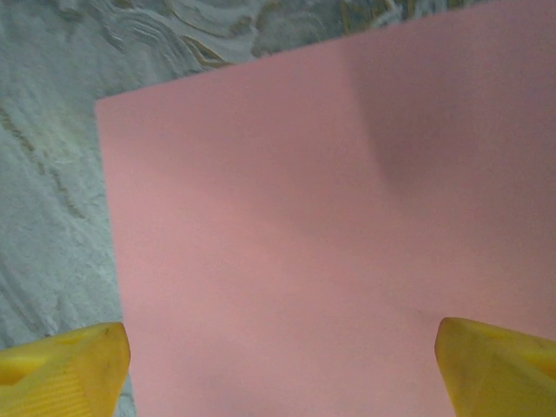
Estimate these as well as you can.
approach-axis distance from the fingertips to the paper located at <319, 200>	4 centimeters
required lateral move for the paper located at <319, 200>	right
